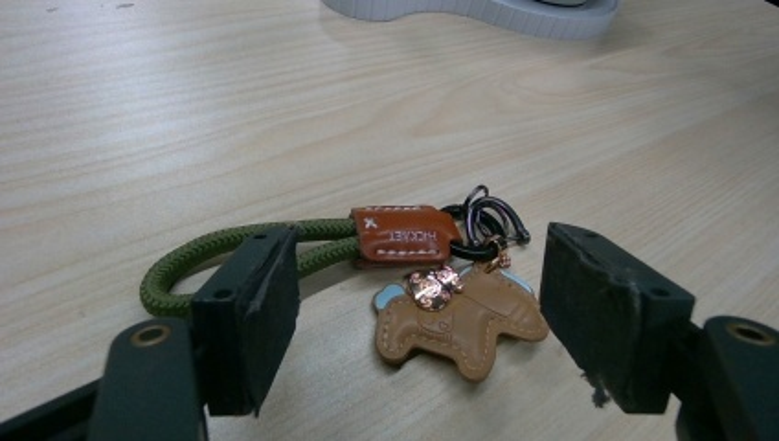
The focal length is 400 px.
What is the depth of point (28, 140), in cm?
14.9
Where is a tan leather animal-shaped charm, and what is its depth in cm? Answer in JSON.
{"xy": [460, 322], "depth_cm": 12.7}
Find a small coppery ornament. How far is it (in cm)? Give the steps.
Position in the image: (434, 283)
Endpoints: (411, 293), (462, 284)
Size in the image = √((462 - 411)² + (293 - 284)²) = 52 px
Actual size ≈ 1.8 cm
Depth = focal length · actual size / size in the image = 400 · 1.8 / 52 = 13.8 cm
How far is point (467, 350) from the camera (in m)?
0.121
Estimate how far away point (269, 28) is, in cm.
22.8
